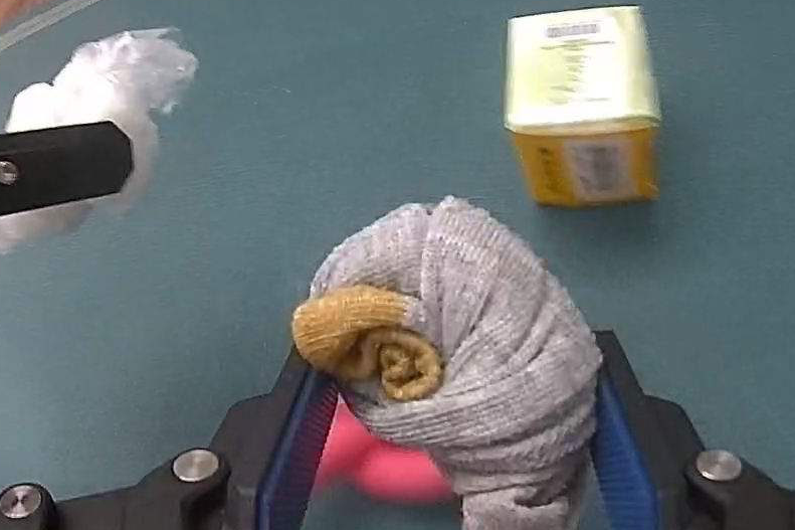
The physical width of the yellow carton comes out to 4.8 cm.
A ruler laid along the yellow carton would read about 6.8 cm.
